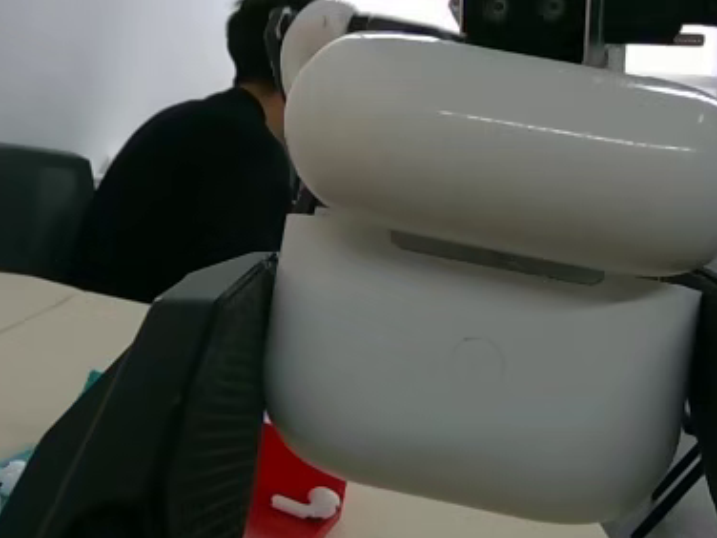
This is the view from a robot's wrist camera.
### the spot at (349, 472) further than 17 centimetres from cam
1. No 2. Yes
1.

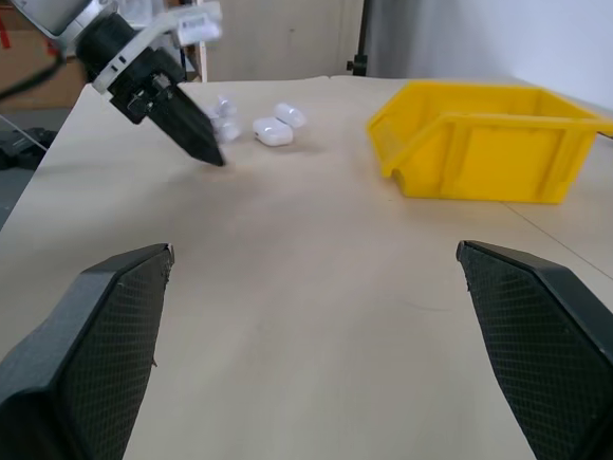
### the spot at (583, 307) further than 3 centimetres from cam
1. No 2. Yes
2.

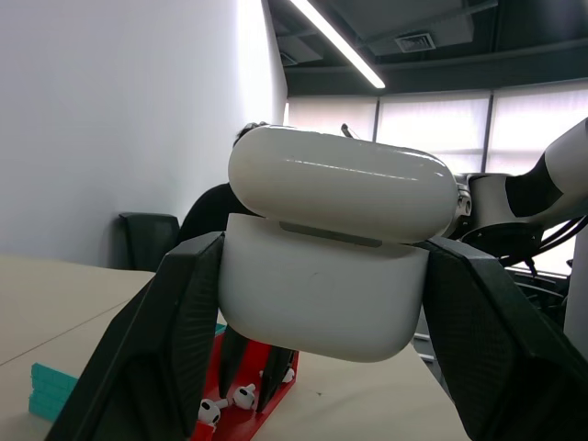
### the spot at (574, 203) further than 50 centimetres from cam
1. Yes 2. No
2.

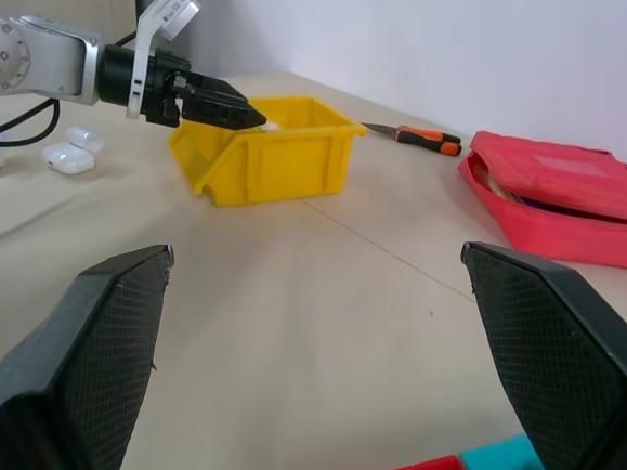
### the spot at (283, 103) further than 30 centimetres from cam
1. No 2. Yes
2.

